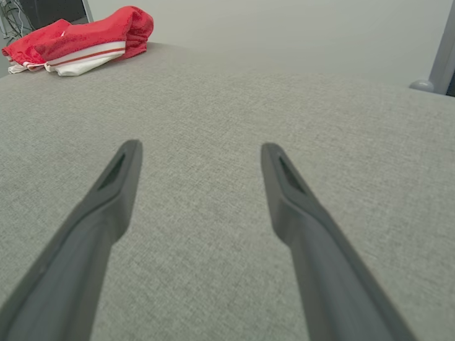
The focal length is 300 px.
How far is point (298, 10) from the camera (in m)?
0.61
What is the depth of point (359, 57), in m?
0.58
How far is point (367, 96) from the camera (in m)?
0.29
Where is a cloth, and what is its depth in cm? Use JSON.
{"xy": [67, 48], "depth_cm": 39.2}
